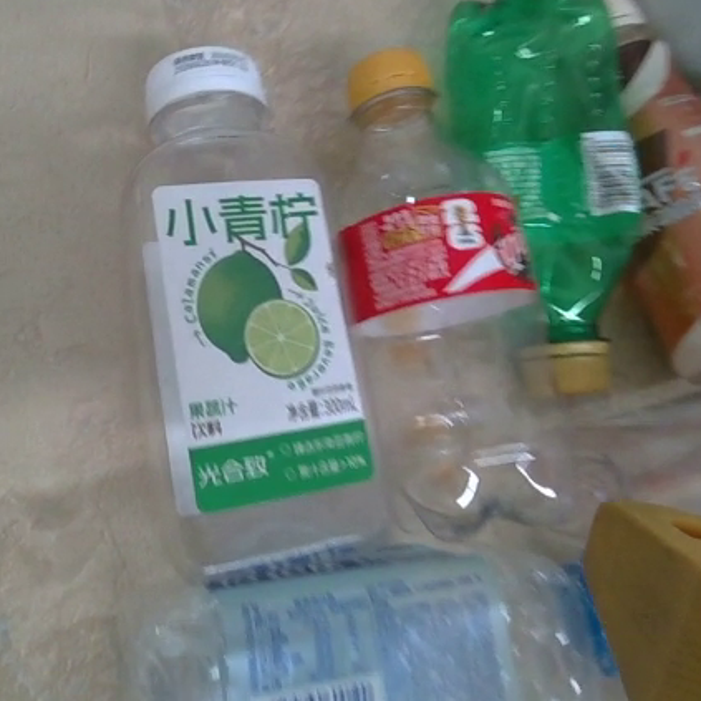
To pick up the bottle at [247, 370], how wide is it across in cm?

6.0 centimetres

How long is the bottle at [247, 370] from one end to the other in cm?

15.3 centimetres

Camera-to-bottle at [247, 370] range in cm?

18.3 centimetres

